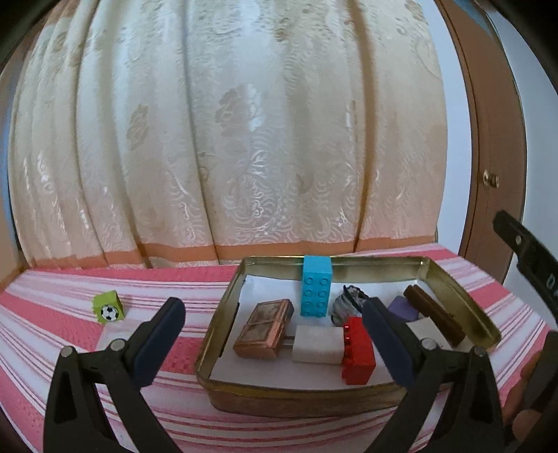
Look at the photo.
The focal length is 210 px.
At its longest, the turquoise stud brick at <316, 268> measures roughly 0.071 meters.
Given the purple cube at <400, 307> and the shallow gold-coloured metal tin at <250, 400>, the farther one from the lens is the purple cube.
